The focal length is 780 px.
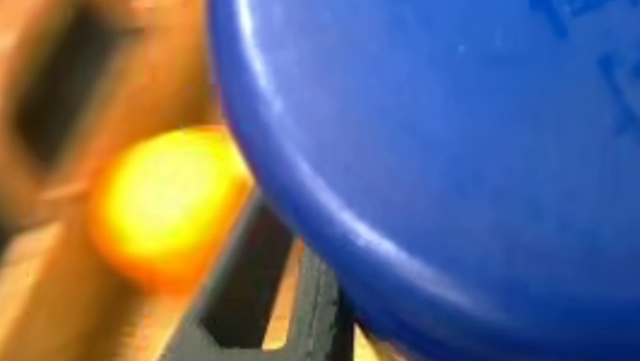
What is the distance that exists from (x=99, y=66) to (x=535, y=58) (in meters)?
0.446

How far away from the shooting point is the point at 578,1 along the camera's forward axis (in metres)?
0.062

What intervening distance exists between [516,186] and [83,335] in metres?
0.363

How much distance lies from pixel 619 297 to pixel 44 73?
470mm

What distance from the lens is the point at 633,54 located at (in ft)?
0.197

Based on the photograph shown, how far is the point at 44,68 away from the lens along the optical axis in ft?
1.595

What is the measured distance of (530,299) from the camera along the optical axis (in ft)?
0.187

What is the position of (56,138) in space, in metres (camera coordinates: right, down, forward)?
(-0.143, -0.024, 0.461)

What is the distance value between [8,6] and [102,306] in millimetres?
147

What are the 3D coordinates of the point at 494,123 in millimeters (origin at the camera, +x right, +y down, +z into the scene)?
(14, -4, 60)

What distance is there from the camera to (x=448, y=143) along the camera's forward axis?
0.061 meters

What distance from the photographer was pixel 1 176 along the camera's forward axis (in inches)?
13.32

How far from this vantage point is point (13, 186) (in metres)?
0.343

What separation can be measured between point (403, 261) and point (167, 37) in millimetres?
376

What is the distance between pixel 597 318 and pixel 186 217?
29.4 centimetres

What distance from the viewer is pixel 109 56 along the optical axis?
1.580ft

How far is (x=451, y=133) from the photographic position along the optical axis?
0.199 feet

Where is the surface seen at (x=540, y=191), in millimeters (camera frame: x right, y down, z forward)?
(17, 1, 58)
